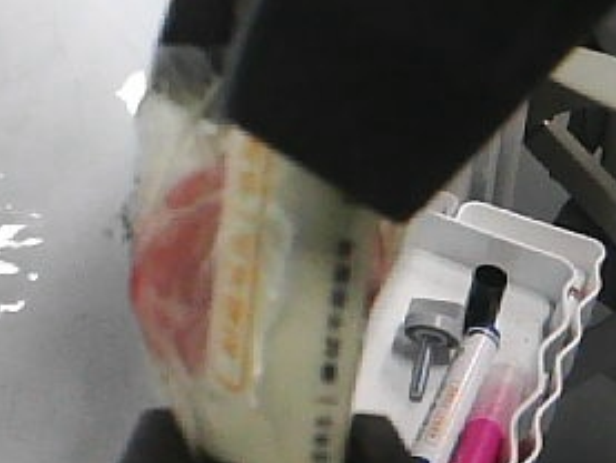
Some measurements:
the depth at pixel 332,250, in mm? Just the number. 105
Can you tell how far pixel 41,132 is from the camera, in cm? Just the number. 23.7
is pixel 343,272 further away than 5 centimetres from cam Yes.
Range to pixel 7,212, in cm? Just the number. 22.5
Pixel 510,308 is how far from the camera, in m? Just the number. 0.522
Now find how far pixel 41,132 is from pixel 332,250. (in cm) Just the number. 14.7
